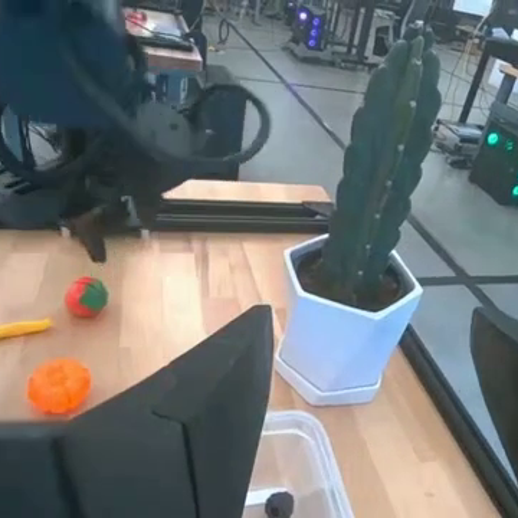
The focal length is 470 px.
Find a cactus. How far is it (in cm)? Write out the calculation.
Pixel: (384, 158)
Endpoints: (345, 150), (420, 170)
Apparent size = sqrt((420 - 345)^2 + (170 - 150)^2) = 78 px
Actual size ≈ 6.5 cm
Distance from the camera = focal length * actual size / apparent size = 470 * 6.5 / 78 = 39.2 cm
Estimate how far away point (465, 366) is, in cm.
188.3
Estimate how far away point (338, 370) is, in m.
0.457
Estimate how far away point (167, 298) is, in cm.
58.5
